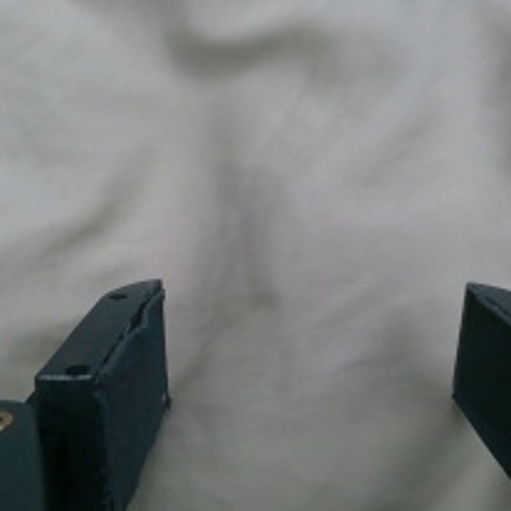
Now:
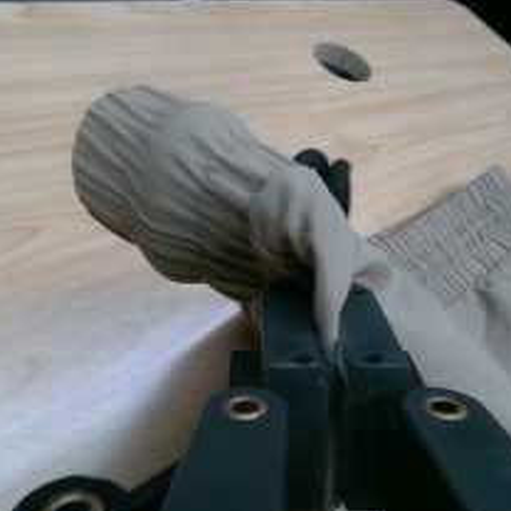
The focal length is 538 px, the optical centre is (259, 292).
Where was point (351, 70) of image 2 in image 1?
out of view
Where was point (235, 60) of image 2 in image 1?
out of view
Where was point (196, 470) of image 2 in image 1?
on the gripper
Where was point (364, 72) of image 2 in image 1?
out of view
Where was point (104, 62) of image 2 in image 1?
out of view
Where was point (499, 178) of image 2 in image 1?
out of view
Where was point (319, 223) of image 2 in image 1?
moved
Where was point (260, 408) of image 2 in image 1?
on the gripper
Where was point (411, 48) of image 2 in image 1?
out of view
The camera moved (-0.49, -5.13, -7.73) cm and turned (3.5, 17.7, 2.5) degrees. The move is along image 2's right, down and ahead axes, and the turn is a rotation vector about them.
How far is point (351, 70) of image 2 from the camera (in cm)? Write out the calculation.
Same point in image 1: out of view, so can't triangulate
Estimated depth ≈ 42.0 cm
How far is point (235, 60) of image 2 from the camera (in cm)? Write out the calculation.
Same point in image 1: out of view, so can't triangulate
Estimated depth ≈ 37.3 cm
